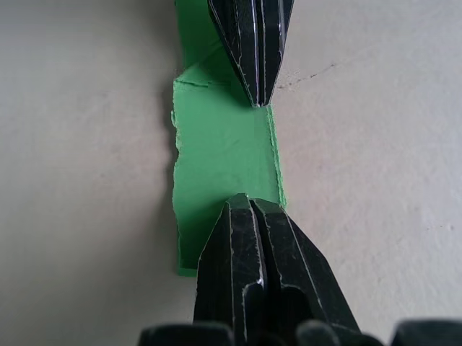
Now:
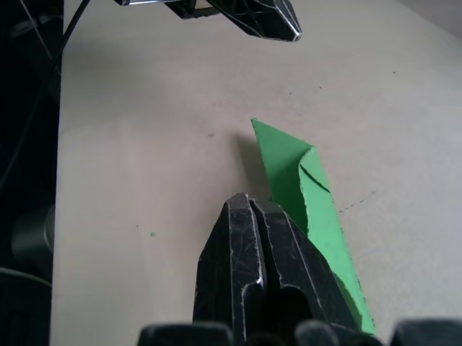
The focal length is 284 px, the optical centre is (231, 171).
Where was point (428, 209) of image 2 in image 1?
[411, 78]
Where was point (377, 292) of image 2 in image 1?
[313, 183]
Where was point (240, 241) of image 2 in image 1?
on the gripper
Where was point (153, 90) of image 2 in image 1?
out of view
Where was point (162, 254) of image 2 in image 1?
[6, 114]
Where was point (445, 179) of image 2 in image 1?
[448, 39]
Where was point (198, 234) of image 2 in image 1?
[67, 88]
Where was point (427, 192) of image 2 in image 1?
[417, 55]
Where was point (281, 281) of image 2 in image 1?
on the gripper
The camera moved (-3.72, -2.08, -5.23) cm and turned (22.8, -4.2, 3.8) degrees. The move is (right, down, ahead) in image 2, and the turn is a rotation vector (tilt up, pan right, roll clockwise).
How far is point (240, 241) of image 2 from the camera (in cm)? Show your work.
Same point in image 1: it moves with the camera, so can't triangulate
Depth ≈ 6.6 cm
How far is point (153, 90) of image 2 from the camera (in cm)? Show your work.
Same point in image 1: out of view, so can't triangulate
Depth ≈ 25.5 cm
